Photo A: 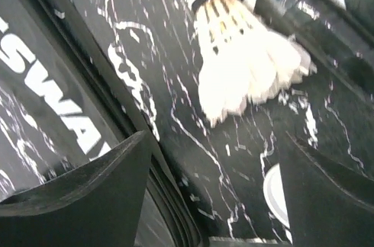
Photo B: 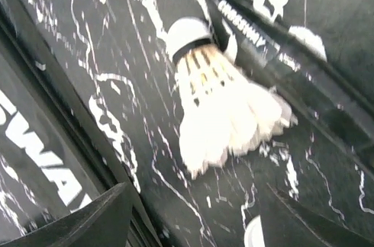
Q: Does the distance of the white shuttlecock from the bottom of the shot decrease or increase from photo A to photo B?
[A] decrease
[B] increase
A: [A]
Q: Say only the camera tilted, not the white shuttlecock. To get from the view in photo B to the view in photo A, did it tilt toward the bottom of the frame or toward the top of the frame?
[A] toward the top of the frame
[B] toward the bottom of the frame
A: [B]
